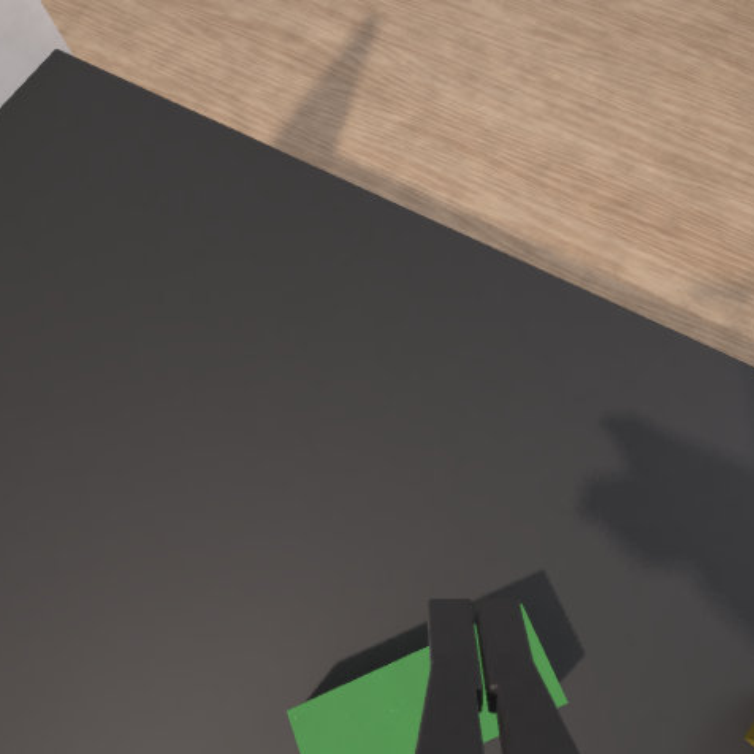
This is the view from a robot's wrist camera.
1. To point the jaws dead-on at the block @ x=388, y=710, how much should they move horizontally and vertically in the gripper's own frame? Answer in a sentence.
Correction is 2 cm left and 19 cm down.
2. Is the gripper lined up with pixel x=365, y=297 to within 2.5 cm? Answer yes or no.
No.
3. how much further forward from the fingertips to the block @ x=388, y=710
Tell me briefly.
Approximately 14 cm.
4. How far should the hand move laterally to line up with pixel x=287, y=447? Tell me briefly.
10 cm left.
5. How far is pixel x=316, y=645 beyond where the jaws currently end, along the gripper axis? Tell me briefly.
Around 21 cm to go.
